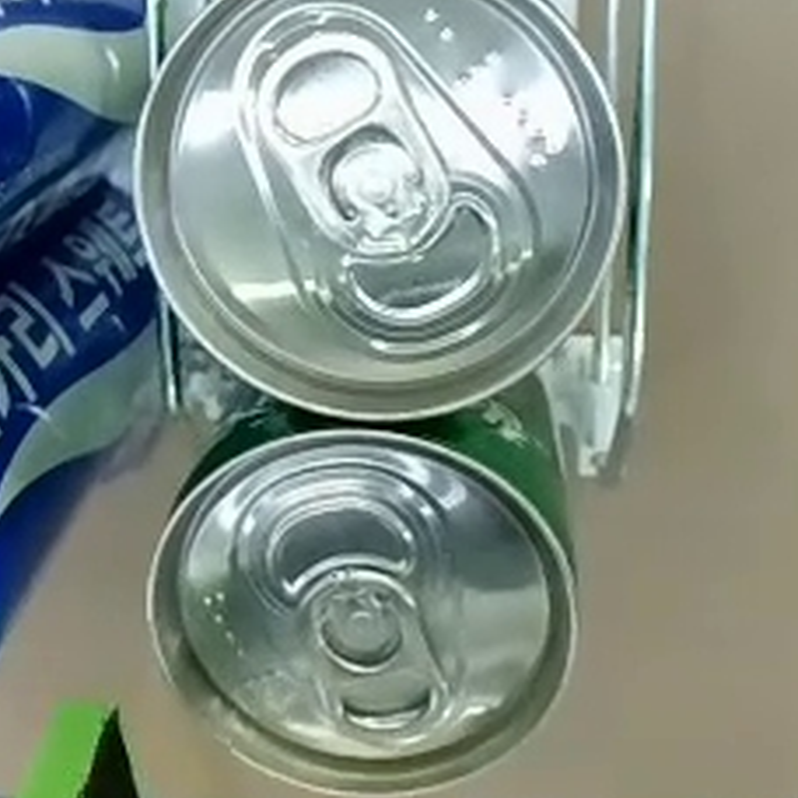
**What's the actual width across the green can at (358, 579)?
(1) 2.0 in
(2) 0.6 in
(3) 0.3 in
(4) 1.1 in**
1

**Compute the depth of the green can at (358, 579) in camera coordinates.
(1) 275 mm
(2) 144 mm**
2

